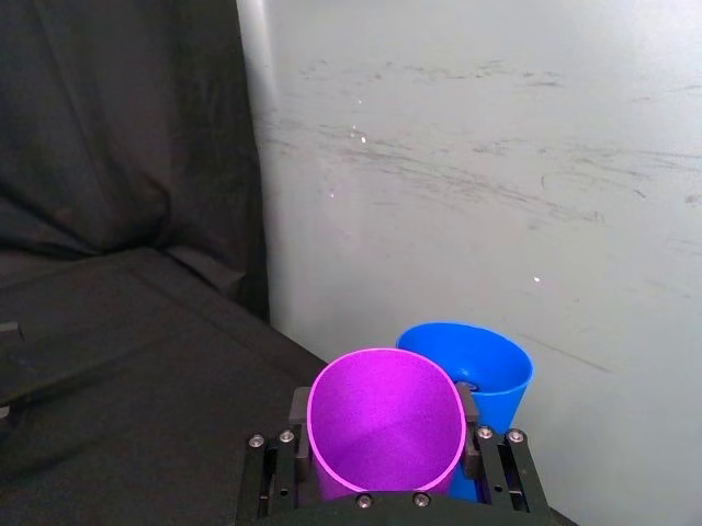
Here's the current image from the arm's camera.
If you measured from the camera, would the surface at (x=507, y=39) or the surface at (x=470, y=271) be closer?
The surface at (x=507, y=39).
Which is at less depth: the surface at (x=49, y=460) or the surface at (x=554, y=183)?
The surface at (x=49, y=460).
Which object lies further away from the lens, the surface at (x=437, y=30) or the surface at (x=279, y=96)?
The surface at (x=279, y=96).
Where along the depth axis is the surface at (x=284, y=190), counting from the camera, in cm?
About 91.8 cm.
